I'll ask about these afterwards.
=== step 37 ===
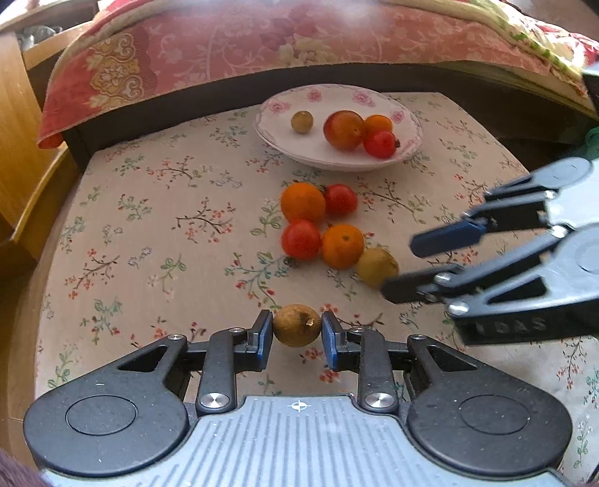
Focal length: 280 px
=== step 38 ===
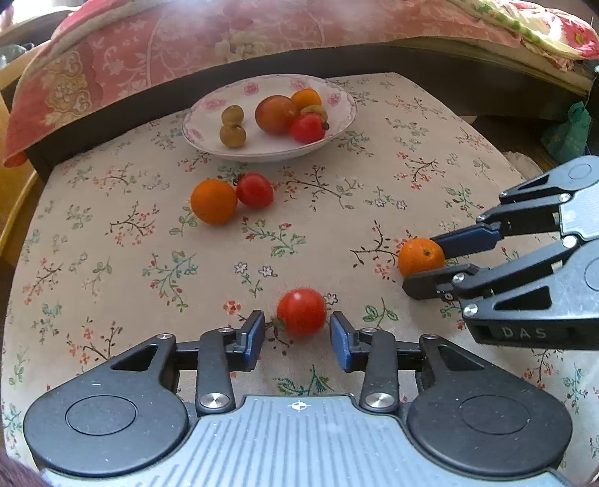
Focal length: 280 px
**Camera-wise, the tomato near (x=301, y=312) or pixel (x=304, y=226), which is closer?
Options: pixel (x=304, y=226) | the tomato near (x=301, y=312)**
the tomato near (x=301, y=312)

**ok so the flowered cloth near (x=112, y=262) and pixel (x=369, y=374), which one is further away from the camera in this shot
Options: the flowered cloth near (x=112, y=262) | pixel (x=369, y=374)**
the flowered cloth near (x=112, y=262)

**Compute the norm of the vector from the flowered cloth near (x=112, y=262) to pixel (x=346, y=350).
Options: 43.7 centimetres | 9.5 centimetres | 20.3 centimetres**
20.3 centimetres

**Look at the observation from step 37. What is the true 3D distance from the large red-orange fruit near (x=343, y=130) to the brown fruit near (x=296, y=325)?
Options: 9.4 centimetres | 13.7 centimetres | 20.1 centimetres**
20.1 centimetres

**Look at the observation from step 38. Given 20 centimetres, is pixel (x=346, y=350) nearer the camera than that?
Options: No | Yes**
Yes

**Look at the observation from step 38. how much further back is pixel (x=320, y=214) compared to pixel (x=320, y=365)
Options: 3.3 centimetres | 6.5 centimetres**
6.5 centimetres

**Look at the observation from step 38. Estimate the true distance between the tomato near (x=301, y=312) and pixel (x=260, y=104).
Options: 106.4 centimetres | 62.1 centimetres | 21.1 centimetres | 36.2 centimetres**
21.1 centimetres

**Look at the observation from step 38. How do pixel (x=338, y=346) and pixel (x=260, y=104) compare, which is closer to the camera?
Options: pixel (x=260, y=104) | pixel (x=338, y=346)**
pixel (x=338, y=346)

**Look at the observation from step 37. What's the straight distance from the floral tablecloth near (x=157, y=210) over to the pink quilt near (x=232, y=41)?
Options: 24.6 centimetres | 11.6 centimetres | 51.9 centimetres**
24.6 centimetres

